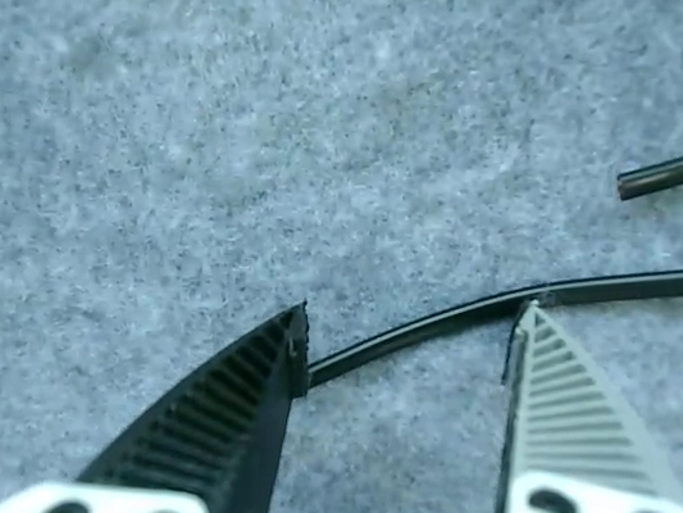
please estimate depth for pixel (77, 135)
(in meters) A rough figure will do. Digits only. 0.14
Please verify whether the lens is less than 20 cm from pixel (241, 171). yep
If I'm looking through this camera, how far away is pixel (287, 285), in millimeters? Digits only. 140
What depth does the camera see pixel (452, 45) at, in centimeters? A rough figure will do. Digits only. 12
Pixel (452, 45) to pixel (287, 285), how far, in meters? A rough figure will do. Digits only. 0.07
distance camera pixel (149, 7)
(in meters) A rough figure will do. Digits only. 0.13
